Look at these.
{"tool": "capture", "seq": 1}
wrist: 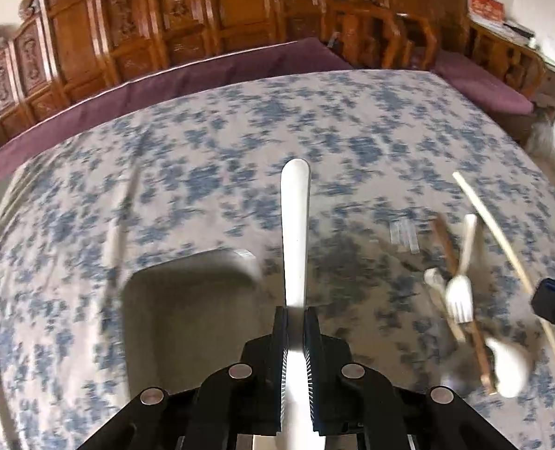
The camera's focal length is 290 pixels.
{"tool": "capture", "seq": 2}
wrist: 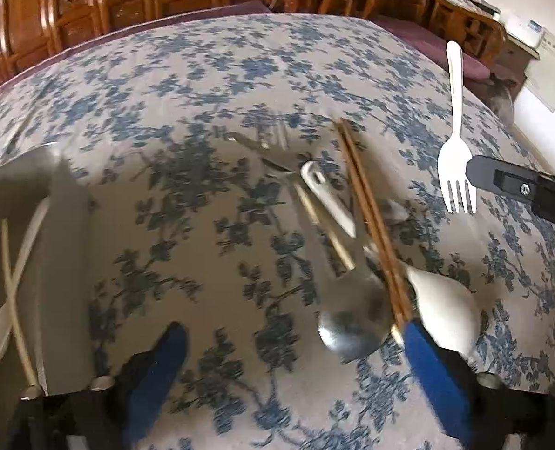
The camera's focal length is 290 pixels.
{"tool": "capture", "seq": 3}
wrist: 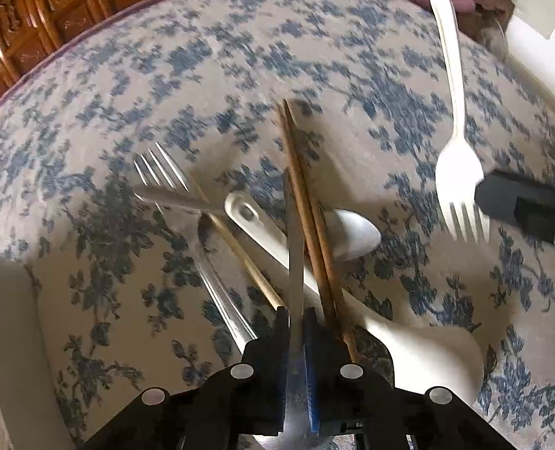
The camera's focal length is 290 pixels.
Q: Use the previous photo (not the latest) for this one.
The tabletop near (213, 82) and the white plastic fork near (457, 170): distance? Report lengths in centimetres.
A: 27
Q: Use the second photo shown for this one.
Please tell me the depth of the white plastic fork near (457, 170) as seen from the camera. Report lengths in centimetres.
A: 15
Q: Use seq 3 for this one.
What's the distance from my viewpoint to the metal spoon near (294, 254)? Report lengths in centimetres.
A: 14
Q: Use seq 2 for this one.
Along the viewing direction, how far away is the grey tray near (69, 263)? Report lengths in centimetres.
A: 14
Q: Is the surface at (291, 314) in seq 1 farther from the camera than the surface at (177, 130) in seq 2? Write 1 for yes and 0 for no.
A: 0
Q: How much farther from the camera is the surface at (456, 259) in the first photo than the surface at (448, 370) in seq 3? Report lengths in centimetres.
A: 17
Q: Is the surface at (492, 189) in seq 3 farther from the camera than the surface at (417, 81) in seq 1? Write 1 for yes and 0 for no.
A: 0
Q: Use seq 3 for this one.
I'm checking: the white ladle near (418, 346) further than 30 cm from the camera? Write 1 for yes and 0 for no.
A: 0
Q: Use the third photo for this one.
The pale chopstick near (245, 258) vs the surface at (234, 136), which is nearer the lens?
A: pale chopstick near (245, 258)
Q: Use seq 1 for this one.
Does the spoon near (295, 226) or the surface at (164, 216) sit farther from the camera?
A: surface at (164, 216)
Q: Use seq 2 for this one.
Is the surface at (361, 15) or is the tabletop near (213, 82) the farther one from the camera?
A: surface at (361, 15)
